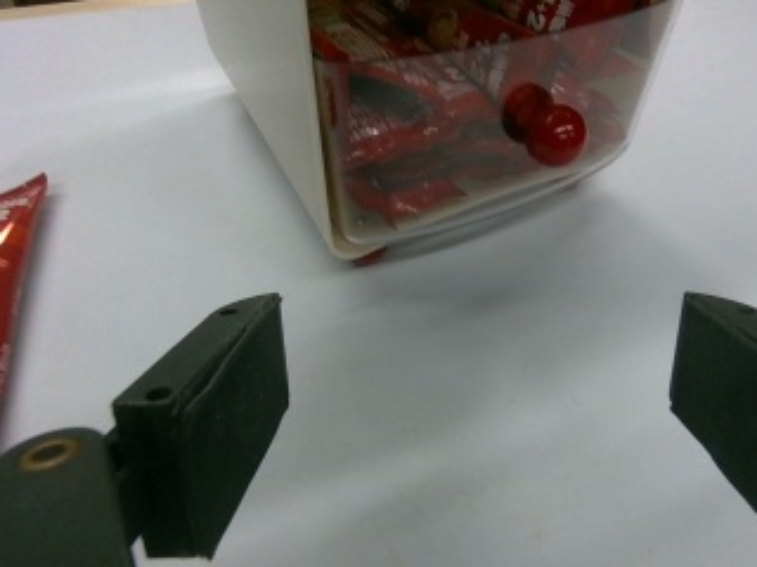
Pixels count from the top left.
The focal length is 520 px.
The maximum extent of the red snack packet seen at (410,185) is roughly 0.030 m.
